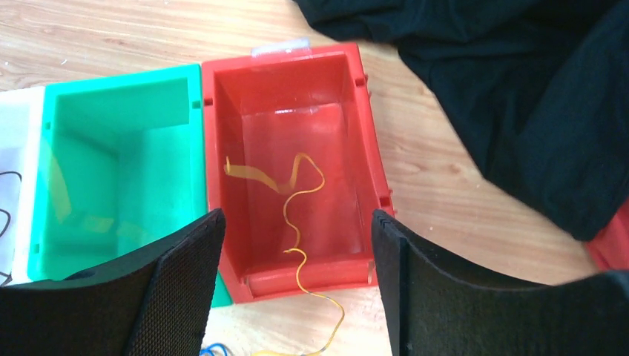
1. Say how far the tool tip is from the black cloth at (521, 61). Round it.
Around 28 cm.
